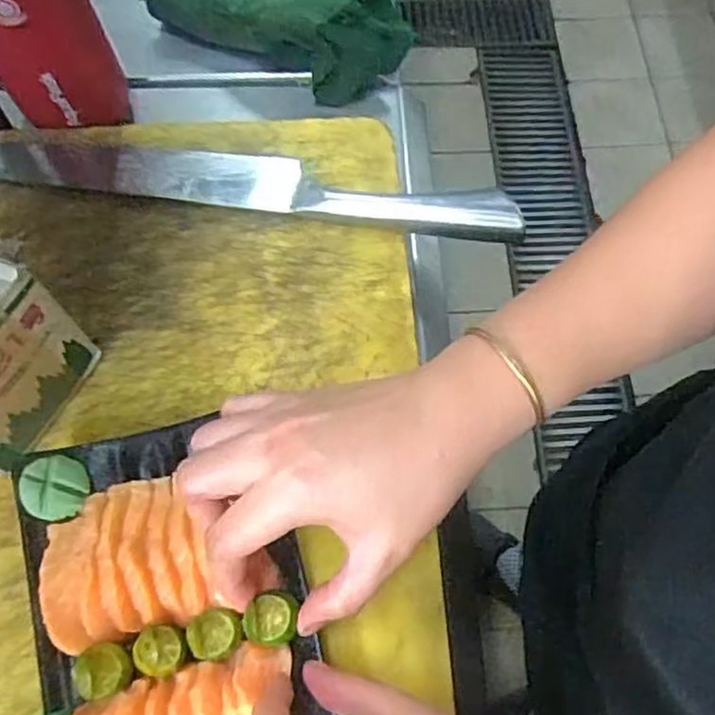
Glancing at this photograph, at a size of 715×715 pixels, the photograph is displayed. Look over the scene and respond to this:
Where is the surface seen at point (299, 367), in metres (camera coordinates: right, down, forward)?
(-0.032, 0.006, 0.395)

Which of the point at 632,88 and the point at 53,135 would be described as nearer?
the point at 53,135

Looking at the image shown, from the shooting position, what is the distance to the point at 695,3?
5.633 feet

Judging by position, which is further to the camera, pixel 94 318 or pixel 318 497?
pixel 94 318

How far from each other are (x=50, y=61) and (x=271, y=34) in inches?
5.47

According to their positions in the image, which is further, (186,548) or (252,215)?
(252,215)

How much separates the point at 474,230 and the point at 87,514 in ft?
0.852

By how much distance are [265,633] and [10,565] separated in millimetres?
137

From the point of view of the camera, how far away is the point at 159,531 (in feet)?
1.078

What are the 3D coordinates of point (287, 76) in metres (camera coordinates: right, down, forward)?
(-0.048, -0.197, 0.509)

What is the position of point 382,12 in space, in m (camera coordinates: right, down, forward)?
(0.019, -0.243, 0.511)

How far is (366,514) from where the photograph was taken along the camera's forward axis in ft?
0.907

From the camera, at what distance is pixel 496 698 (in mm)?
1068

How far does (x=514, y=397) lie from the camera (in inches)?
11.12

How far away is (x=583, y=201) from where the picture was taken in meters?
1.495

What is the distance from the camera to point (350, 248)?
0.430m

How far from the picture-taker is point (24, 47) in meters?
0.417

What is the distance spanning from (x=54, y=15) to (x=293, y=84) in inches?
6.08

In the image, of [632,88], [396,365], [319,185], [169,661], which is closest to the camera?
[169,661]

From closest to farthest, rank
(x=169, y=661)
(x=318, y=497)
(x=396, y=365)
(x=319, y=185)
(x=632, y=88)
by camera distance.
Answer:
(x=318, y=497) < (x=169, y=661) < (x=396, y=365) < (x=319, y=185) < (x=632, y=88)

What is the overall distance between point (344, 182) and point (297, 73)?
4.39 inches

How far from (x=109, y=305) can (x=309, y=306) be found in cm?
11.4

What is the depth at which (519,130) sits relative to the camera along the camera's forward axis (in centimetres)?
158.9
